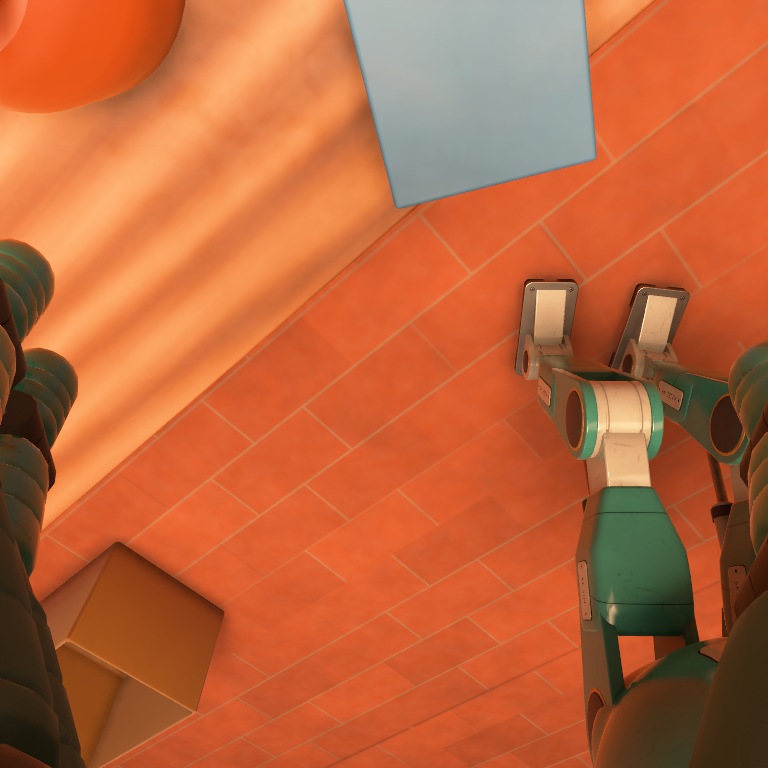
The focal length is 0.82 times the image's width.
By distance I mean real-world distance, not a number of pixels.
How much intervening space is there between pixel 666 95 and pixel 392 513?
1000 mm

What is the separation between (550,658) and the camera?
176.9 centimetres

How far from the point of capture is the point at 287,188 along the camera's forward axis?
0.313 metres

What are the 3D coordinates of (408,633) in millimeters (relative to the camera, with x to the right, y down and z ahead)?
(66, 675, 1728)

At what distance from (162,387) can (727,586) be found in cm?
73.0

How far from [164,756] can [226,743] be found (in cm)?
23.2

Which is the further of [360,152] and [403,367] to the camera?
[403,367]

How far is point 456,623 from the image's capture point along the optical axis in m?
1.701

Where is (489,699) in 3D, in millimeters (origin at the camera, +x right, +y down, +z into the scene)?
(310, 927, 1877)

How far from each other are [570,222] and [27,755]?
46.44 inches

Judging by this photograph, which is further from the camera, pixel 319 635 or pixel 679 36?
pixel 319 635

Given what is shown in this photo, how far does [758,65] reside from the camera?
98.9cm

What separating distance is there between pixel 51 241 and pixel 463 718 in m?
1.977

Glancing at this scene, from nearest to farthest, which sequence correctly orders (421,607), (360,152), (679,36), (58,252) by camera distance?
(360,152) → (58,252) → (679,36) → (421,607)

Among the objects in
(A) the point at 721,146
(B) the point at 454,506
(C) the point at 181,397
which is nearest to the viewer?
(C) the point at 181,397

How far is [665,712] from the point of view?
533 mm

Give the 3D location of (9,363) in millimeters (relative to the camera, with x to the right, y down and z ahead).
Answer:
(-55, -3, 94)

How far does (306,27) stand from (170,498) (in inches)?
53.90

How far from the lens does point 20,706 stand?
0.046 meters

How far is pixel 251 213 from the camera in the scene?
320 millimetres

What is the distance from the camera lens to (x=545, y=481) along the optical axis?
1437 mm

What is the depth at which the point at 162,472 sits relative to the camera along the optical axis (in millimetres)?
1452

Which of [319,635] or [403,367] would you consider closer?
[403,367]
